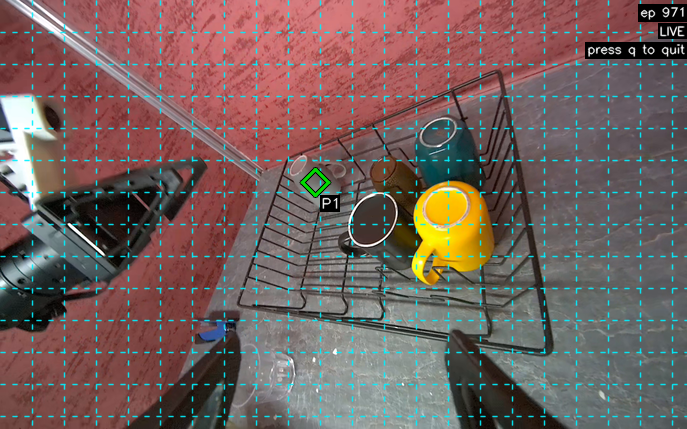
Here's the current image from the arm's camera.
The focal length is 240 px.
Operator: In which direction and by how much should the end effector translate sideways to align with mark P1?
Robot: left by 4.4cm
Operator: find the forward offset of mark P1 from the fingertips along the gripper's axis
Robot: 42.9cm
